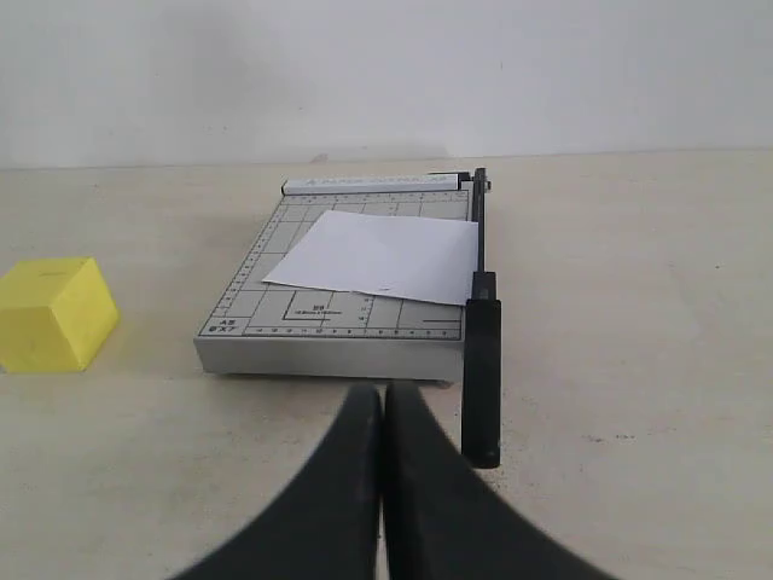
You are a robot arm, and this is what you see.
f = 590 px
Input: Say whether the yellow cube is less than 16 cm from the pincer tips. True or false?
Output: False
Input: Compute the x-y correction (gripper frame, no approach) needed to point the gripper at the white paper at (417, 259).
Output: The gripper should go 2.8 cm right and 7.8 cm down.
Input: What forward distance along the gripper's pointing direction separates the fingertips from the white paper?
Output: Close to 31.5 cm.
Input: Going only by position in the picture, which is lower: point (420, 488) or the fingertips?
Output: Point (420, 488) is lower in the picture.
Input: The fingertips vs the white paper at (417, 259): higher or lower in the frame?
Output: The fingertips are lower in the frame.
